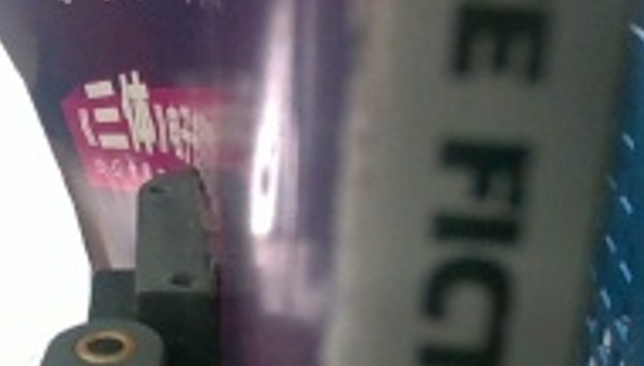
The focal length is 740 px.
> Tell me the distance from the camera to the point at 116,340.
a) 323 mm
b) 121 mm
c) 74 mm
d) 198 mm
c
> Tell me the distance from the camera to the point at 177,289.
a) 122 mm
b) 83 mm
b
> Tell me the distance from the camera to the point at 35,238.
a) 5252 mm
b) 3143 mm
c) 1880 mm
c
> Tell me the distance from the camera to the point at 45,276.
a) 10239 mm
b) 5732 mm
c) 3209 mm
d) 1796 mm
d
